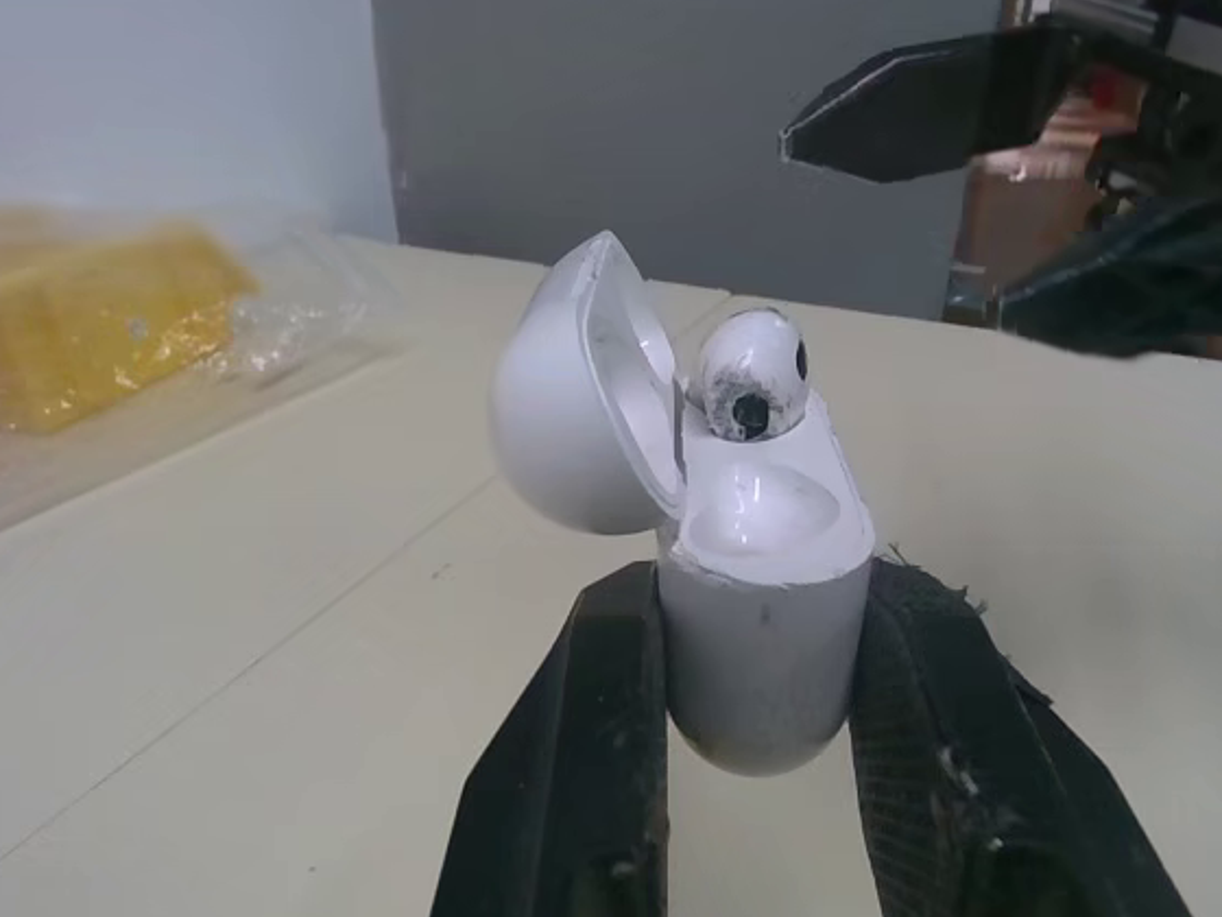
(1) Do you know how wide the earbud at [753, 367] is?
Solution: 0.4 in
